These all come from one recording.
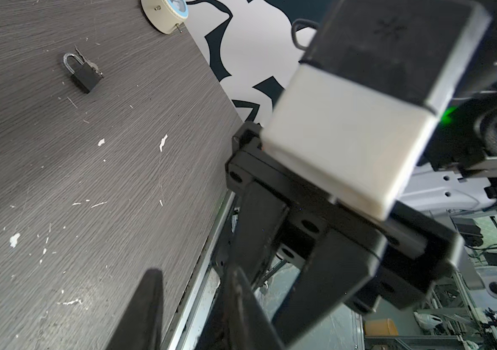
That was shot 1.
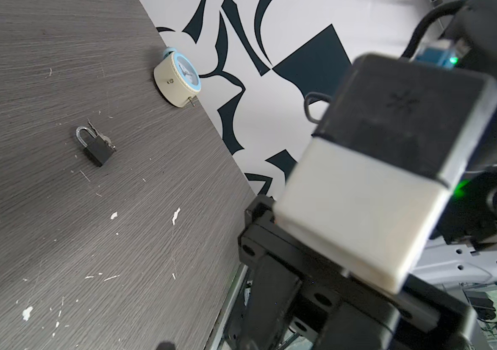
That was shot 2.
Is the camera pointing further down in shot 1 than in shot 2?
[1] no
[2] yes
2
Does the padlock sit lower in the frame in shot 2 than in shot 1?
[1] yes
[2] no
1
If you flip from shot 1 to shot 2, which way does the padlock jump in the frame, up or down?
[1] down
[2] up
1
